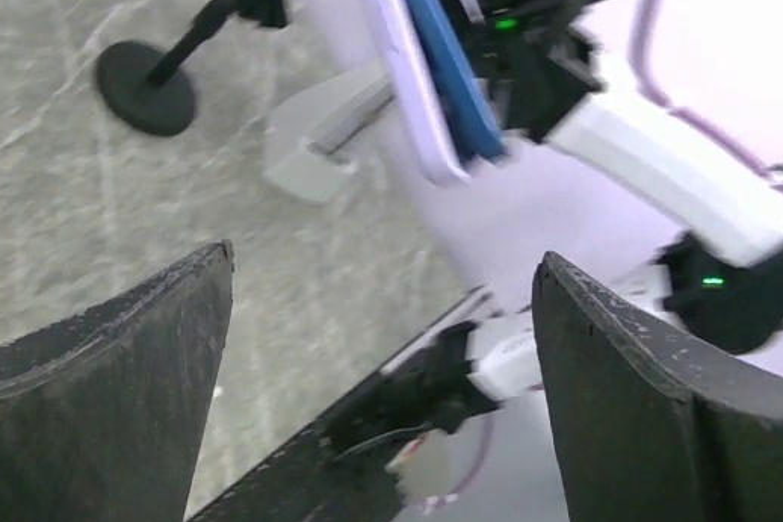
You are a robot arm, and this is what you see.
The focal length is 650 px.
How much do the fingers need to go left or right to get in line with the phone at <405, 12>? right 4 mm
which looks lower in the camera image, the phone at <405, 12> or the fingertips the fingertips
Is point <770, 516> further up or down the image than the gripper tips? down
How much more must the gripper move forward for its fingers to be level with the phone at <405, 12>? 85 mm
